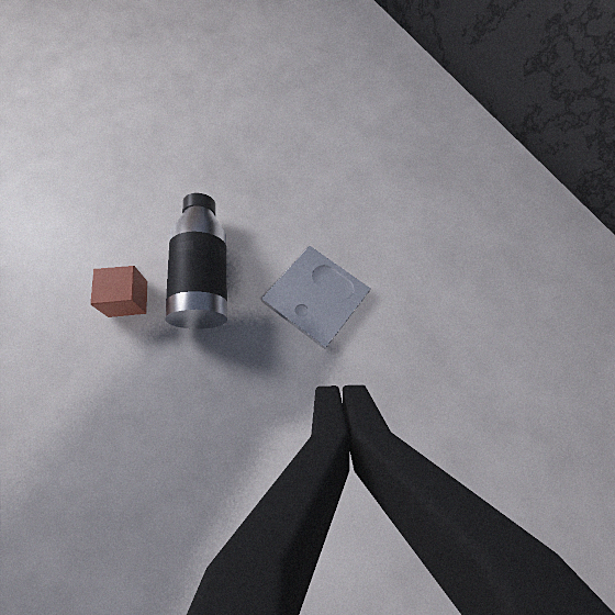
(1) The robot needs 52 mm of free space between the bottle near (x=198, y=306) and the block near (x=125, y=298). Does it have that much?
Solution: No
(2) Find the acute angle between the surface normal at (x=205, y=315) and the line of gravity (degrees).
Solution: 90
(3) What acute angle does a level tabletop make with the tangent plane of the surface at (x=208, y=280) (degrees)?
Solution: 32
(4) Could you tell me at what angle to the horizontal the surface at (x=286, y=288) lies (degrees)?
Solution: 0
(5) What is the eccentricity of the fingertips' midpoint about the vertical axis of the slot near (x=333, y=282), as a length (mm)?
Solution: 131
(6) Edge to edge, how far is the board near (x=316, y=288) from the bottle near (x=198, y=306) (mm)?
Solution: 32
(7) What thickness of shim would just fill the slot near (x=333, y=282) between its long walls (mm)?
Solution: 24
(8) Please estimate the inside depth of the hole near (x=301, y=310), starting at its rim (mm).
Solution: 4
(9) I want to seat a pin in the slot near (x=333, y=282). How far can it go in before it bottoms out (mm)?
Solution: 4
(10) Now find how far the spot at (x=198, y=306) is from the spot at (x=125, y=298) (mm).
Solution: 66
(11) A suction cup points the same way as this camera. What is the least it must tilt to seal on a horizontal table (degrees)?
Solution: 21
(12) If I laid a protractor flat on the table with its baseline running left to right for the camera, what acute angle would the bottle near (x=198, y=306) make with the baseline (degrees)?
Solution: 85
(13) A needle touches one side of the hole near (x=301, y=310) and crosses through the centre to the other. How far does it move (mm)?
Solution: 13
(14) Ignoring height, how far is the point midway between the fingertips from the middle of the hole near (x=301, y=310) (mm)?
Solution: 99
